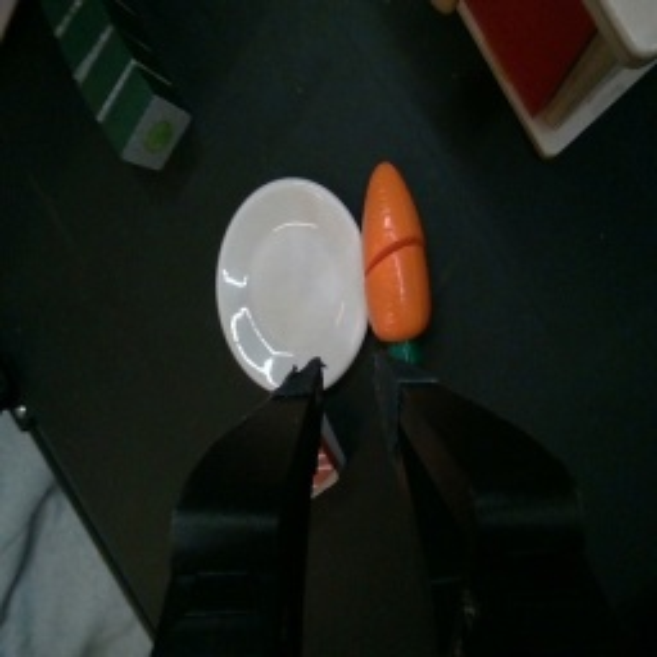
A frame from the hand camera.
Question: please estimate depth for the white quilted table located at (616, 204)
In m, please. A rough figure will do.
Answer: not in the image

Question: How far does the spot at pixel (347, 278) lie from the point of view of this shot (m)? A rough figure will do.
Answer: 0.22

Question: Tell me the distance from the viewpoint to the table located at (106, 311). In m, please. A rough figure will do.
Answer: 0.27

